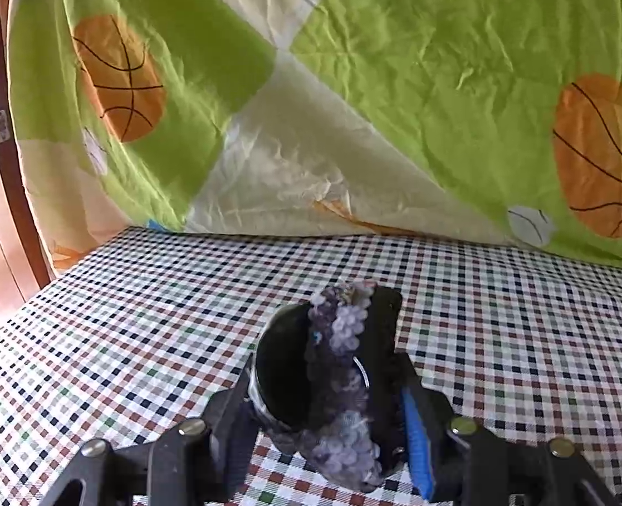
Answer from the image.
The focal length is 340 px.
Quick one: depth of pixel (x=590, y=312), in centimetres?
23.0 centimetres
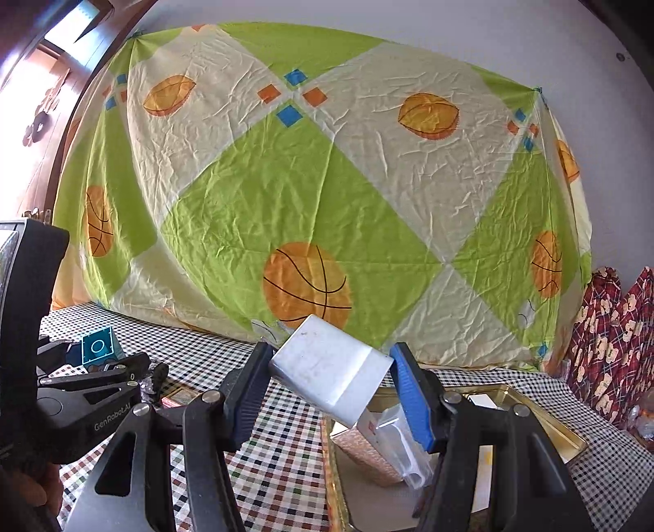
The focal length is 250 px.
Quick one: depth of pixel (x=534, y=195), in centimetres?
41.8 centimetres
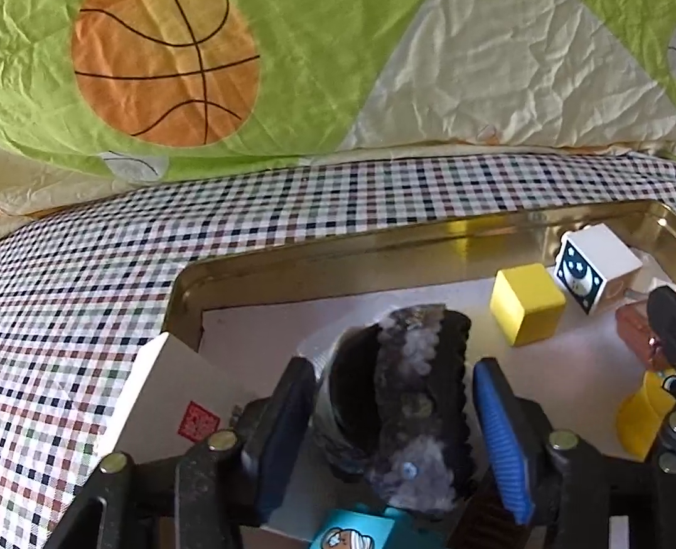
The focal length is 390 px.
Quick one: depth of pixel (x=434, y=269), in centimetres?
19.4 centimetres
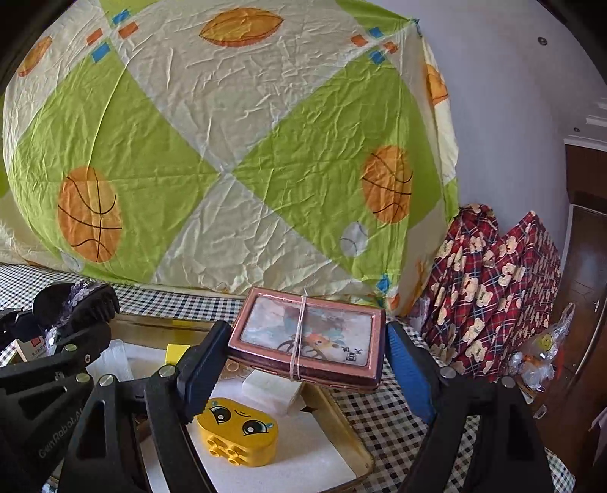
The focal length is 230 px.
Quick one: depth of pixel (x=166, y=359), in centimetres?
17.6 centimetres
